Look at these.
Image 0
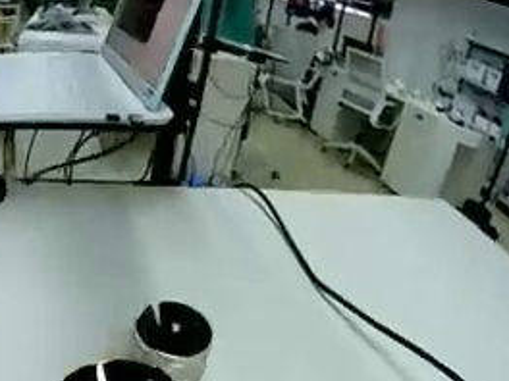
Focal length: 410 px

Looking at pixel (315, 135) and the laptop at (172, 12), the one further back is pixel (315, 135).
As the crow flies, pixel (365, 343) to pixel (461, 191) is 12ft.
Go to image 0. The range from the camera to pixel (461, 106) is 15ft.
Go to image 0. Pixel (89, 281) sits 1ft from the camera.
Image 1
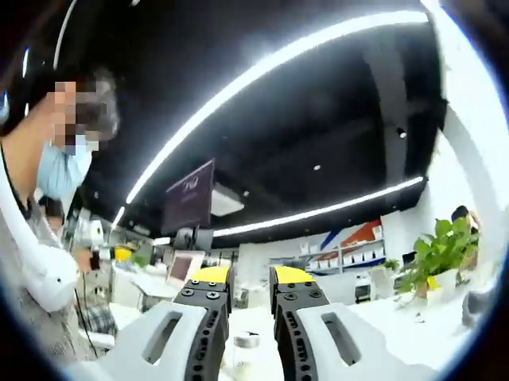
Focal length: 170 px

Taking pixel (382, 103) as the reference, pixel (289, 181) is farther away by 6ft.
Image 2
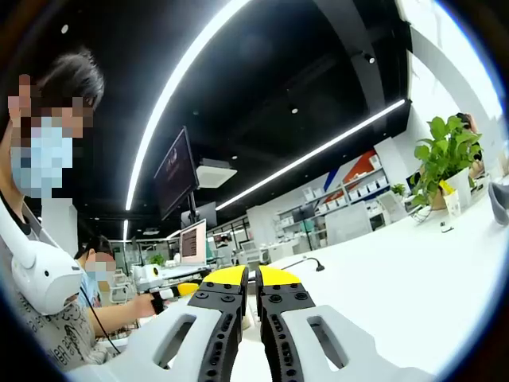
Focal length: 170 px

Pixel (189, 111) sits 8ft from the camera.
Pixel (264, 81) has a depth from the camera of 7ft.
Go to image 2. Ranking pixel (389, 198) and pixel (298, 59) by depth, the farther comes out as pixel (298, 59).
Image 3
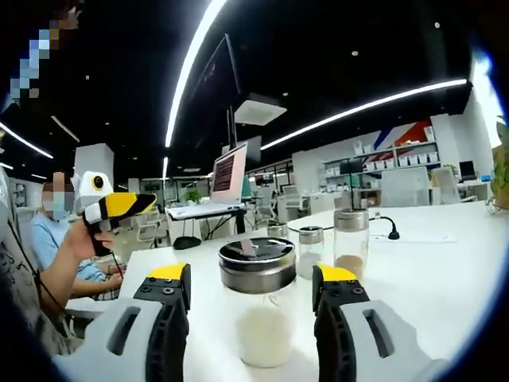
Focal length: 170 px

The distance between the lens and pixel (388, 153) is 12ft.
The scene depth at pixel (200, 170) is 17ft.
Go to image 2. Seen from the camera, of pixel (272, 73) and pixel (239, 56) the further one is pixel (272, 73).
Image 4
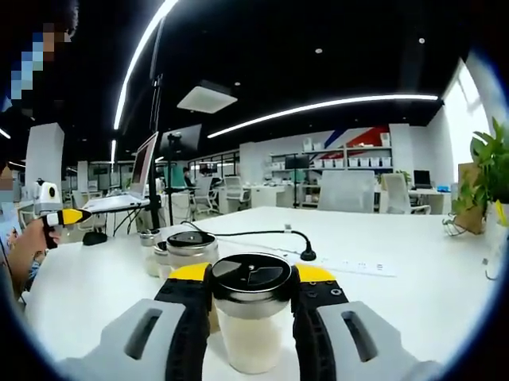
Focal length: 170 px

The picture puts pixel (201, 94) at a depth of 9ft.
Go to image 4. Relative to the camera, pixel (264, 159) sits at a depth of 18ft.
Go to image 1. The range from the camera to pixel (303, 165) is 10ft.
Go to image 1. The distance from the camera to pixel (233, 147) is 9ft.
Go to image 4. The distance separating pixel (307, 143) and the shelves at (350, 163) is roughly 5ft.
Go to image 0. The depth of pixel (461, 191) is 12ft.
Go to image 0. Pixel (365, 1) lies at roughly 18ft from the camera.
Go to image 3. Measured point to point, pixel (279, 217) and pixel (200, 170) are 10ft apart.
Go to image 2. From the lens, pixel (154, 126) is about 6ft away.
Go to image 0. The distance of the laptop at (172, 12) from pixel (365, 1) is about 20ft.
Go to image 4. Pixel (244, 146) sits 18ft from the camera.
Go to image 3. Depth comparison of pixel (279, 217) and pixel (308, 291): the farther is pixel (279, 217).
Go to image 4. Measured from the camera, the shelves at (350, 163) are 14ft away.
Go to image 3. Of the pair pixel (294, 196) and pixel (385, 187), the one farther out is pixel (294, 196).
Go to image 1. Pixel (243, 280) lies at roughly 18ft from the camera.
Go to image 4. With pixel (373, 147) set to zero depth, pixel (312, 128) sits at 4ft.
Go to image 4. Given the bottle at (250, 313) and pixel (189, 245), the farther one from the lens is pixel (189, 245).
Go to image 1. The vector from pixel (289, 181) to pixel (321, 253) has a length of 10ft.
